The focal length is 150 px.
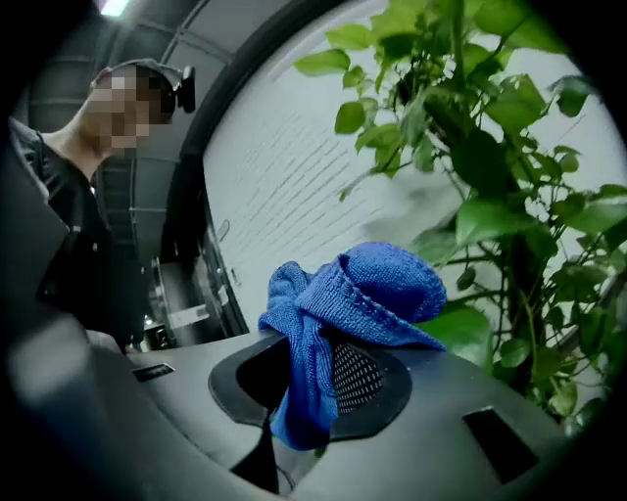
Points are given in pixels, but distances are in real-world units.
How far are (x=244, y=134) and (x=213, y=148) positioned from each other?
35.01 inches

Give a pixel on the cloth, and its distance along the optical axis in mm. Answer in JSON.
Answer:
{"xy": [372, 290], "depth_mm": 83}

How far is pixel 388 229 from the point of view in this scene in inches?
24.18

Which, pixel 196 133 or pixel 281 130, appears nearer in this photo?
pixel 281 130

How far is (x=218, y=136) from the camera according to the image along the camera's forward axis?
1.494 meters

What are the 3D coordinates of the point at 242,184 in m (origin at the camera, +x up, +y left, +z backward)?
(0.578, 0.637, -1.170)

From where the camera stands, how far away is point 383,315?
0.070 m

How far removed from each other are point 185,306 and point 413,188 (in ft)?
12.382

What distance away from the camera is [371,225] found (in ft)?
2.136

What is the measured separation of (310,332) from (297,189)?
88.7 centimetres

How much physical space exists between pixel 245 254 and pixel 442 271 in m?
1.332

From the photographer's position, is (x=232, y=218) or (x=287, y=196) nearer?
(x=287, y=196)

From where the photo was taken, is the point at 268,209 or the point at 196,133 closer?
the point at 268,209

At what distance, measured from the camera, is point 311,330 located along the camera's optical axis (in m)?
0.083

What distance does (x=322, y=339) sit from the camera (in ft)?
0.265

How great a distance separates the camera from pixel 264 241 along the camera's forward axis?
1.055 m

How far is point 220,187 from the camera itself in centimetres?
141.2

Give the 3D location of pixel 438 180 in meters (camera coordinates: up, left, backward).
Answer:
(0.288, -0.512, -0.477)
